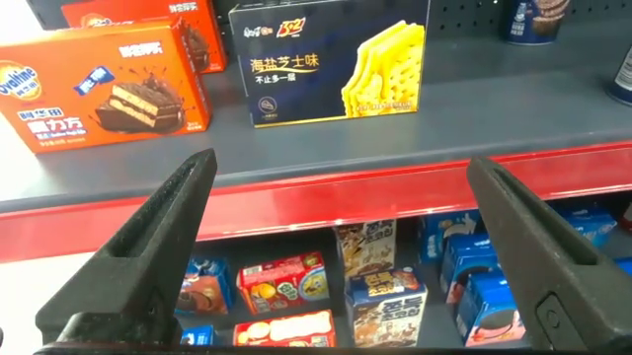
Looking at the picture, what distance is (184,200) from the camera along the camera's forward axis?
0.093m

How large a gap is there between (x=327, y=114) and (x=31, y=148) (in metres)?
0.299

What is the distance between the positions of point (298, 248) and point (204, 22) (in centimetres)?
43.8

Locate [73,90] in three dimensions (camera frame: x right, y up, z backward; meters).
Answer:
(-0.216, 0.081, -0.281)

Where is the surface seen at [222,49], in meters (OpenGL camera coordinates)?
(-0.130, 0.182, -0.442)

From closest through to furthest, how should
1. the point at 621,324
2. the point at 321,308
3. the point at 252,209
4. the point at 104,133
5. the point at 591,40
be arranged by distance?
the point at 621,324
the point at 252,209
the point at 104,133
the point at 591,40
the point at 321,308

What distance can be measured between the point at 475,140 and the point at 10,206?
15.41 inches

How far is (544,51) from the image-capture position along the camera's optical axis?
42.4cm

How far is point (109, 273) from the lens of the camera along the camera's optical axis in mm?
70

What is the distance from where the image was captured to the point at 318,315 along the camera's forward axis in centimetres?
51.0

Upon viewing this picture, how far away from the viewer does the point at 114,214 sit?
260 mm

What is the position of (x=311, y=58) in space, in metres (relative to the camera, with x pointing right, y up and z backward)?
(-0.004, 0.106, -0.277)

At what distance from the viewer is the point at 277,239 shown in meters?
0.671

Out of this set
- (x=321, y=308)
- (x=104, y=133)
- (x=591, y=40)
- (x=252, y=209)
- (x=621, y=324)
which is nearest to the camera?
(x=621, y=324)

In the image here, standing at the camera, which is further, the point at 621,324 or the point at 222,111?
the point at 222,111

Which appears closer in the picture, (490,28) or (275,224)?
(275,224)

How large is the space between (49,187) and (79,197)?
0.116ft

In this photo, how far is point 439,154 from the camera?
0.259 metres

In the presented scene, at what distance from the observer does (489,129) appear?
28.3 centimetres

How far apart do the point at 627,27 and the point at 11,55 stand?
759 mm

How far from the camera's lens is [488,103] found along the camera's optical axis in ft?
1.064

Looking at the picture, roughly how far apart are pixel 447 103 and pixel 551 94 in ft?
0.363

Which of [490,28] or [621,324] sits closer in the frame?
[621,324]
